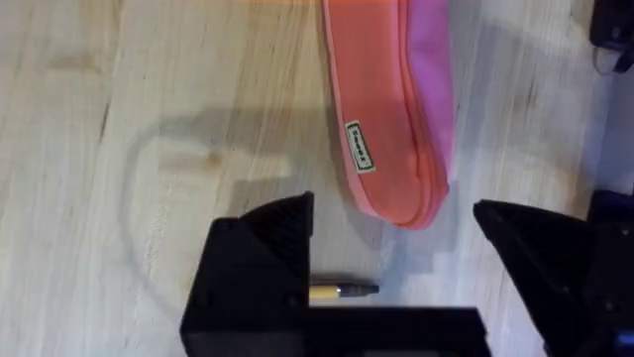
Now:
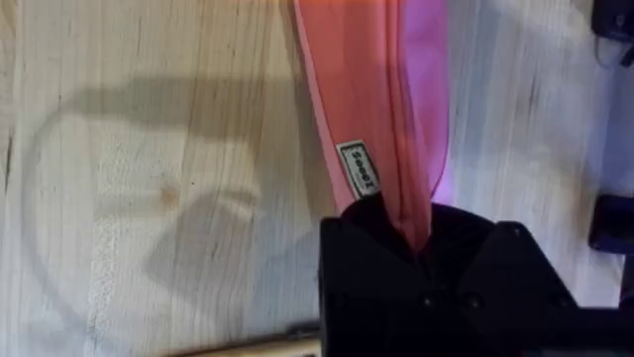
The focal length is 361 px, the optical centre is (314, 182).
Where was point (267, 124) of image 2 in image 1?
[295, 107]
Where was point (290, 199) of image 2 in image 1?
[310, 169]
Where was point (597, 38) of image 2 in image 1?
[596, 48]
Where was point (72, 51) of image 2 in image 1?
[155, 44]
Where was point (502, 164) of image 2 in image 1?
[499, 154]
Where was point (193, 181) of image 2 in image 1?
[234, 148]
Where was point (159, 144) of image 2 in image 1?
[211, 117]
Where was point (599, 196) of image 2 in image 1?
[596, 191]
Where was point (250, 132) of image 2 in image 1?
[281, 112]
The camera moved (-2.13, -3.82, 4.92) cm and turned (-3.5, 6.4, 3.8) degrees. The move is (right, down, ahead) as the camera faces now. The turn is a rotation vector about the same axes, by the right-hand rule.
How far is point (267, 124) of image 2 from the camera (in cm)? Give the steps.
Match in image 1: (295, 107)
Lens distortion: small
Corrected for the turn = (295, 107) rotated by (3.5, -6.4, -3.8) degrees = (248, 85)
Disparity in y = 85 - 124 = -39 px
Pixels from centre = 85 - 182 = -97 px
Depth = (focal length * move down - pixels from centre * move ahead) / disparity = (361 * (-3.82) - (-97) * 4.92) / (-39) = (-1379.02 - (-477.24)) / (-39) = -901.78 / (-39) = 23.1 cm
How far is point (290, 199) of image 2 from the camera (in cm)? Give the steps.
Match in image 1: (310, 169)
Lens distortion: small
Corrected for the turn = (310, 169) rotated by (3.5, -6.4, -3.8) degrees = (268, 148)
Disparity in y = 148 - 199 = -51 px
Pixels from centre = 148 - 182 = -34 px
Depth = (focal length * move down - pixels from centre * move ahead) / disparity = (361 * (-3.82) - (-34) * 4.92) / (-51) = (-1379.02 - (-167.28)) / (-51) = -1211.74 / (-51) = 23.8 cm
